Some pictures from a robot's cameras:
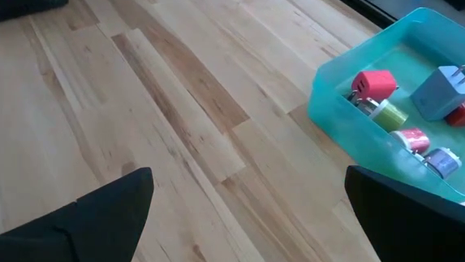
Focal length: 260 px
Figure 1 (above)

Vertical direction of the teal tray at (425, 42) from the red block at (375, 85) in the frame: up
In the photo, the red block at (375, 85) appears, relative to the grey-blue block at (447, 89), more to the left.
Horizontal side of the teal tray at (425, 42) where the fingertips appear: left
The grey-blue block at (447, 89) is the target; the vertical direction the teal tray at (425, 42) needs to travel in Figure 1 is down.
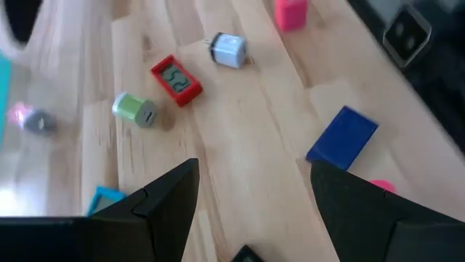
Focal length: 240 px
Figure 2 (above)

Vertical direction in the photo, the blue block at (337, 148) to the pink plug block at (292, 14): up.
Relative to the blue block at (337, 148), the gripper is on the left.
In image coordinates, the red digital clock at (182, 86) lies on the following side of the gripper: left.
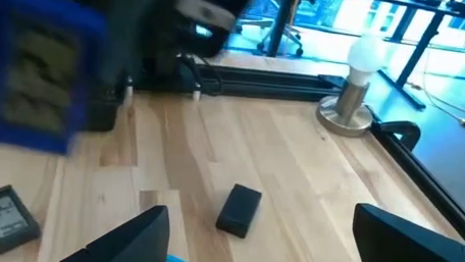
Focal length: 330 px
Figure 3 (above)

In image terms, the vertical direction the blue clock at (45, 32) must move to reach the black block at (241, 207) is down.
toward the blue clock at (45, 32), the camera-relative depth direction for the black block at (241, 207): closer
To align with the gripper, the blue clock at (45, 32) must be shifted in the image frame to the right.
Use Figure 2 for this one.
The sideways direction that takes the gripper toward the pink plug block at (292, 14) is right.
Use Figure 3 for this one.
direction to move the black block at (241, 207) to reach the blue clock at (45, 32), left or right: left
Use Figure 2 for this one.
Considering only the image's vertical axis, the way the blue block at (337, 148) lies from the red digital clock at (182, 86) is down.
